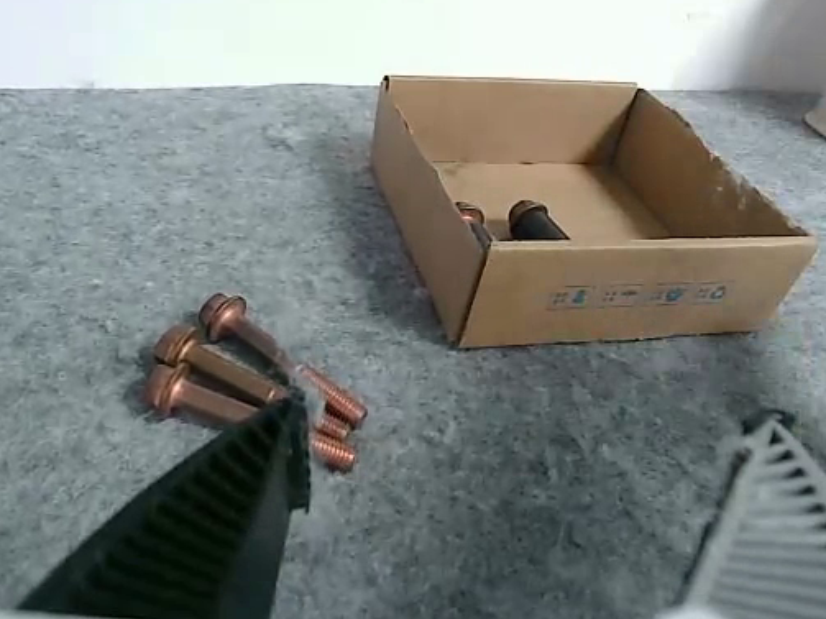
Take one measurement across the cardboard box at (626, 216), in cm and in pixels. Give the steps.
Real size: about 18.0 cm
Endpoints: (391, 209), (792, 222)
Apparent size = sqrt((792 - 391)^2 + (222 - 209)^2) = 401 px
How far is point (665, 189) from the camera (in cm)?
40.4
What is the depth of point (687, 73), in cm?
57.7
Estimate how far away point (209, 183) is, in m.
0.381
